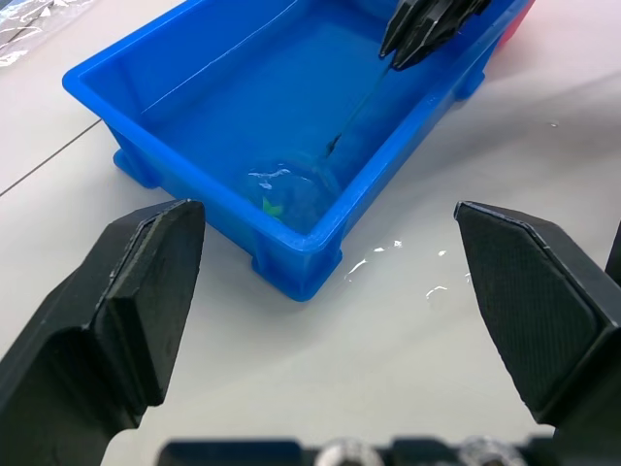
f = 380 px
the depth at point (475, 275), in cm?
The camera is 9.0 cm from point (475, 275).
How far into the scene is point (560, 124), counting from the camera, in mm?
About 319 mm from the camera.
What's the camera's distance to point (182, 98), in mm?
Approximately 299 mm.
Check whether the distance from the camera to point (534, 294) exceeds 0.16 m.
Nope.
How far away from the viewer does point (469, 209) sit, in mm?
I'd say 94 mm.
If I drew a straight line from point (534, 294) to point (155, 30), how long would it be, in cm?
That's roughly 26.9 cm.
